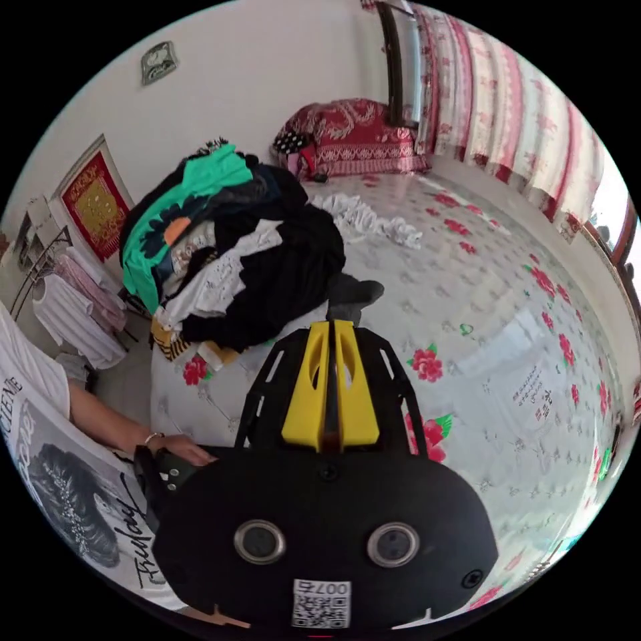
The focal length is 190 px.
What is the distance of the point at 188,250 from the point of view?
0.572 meters

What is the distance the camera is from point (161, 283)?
1.811 ft

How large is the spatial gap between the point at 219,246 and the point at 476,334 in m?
0.846

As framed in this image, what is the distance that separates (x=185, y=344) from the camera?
0.460 meters

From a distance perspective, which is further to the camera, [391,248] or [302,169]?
[302,169]

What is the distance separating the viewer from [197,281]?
1.520ft

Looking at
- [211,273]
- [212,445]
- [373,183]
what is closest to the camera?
[212,445]

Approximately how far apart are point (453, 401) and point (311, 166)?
1.482 m

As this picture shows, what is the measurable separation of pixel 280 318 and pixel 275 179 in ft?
1.964

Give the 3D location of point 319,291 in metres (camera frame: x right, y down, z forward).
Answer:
(-0.003, -0.100, 0.496)

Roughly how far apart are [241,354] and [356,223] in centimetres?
64.5

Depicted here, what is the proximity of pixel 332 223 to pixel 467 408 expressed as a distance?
705 millimetres

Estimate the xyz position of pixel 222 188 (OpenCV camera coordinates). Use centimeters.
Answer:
(-32.9, -46.9, 47.3)

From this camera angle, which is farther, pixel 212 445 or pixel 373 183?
pixel 373 183

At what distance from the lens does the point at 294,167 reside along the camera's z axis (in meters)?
1.006

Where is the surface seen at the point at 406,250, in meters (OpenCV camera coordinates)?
(0.313, -0.286, 0.606)

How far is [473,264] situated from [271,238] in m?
0.764

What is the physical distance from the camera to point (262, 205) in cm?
58.3

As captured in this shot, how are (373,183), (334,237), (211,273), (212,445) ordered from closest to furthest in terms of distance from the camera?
(212,445), (211,273), (334,237), (373,183)

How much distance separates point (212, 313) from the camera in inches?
17.18

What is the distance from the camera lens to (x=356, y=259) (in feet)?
1.936

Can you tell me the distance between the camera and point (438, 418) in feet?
1.081
